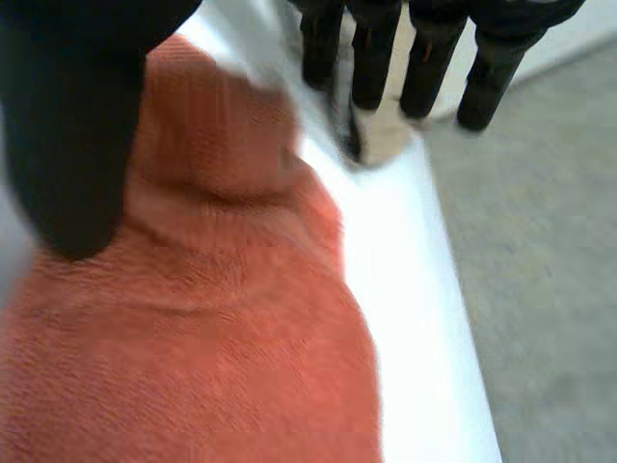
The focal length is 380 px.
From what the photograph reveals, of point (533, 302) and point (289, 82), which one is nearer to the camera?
point (289, 82)

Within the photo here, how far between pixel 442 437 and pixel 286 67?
39.1 centimetres

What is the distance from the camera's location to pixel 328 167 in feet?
1.178

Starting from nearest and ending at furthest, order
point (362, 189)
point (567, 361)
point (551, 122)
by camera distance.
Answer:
point (362, 189) < point (567, 361) < point (551, 122)

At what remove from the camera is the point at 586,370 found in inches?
21.30

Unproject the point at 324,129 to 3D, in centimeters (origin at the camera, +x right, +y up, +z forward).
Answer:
(1.9, 9.8, 37.8)

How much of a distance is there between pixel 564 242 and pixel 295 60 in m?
0.547

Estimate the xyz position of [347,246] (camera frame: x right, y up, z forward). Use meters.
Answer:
(0.037, -0.016, 0.337)

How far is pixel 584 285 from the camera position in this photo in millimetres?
587

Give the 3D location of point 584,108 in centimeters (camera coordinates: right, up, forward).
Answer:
(52.2, 22.4, 70.3)

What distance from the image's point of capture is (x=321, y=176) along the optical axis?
0.343 metres

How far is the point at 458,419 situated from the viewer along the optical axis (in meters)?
0.437

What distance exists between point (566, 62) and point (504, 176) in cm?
27.0

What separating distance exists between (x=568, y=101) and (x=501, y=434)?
2.022 feet

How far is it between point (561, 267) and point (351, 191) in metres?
0.449

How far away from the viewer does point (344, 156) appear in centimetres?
39.0

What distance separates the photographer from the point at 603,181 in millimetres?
632

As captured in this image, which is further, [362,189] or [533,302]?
[533,302]

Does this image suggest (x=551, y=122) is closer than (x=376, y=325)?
No

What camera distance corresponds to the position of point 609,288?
56.6 centimetres

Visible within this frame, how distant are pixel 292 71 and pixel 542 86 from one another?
2.187 ft

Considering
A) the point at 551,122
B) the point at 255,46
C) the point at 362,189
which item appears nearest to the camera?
the point at 255,46

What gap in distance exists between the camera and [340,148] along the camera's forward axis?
388 millimetres
